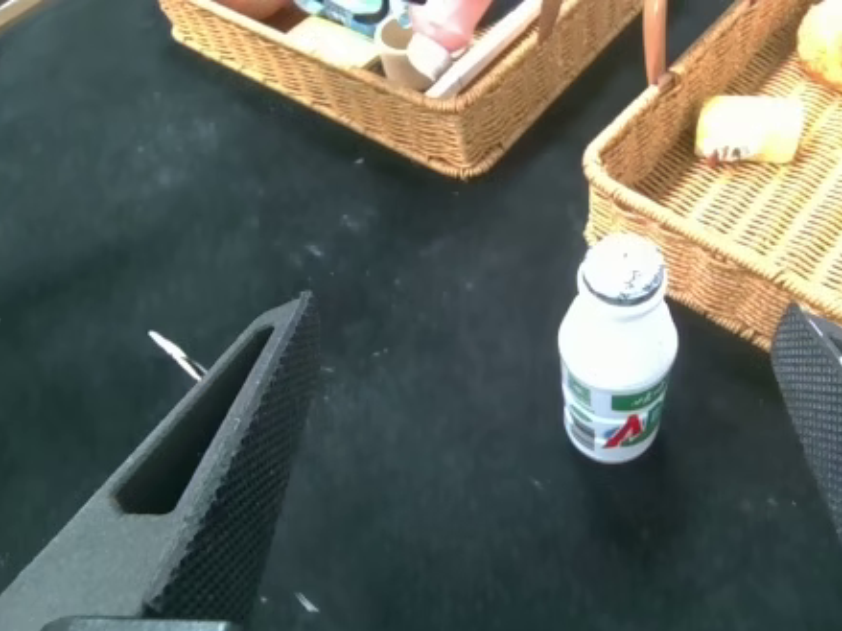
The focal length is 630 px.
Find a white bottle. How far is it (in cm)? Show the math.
Pixel: (616, 328)
Edges: (559, 348), (676, 348)
Size in the image = 676 - 559 = 117 px
Real size ~ 4.9 cm
Distance from the camera = focal length * real size / size in the image = 630 * 4.9 / 117 = 26.4 cm
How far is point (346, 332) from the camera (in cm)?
40.9
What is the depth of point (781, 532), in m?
0.312
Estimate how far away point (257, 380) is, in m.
0.101
